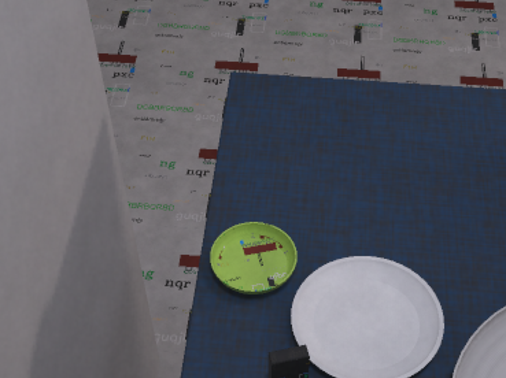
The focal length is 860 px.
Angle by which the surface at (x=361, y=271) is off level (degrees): 26 deg
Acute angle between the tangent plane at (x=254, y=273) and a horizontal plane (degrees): 0 deg
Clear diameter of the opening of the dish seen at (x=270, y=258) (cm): 7.6 cm
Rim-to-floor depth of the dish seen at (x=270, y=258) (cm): 1.4 cm
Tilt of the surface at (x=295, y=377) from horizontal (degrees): 90 deg
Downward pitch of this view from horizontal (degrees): 49 deg
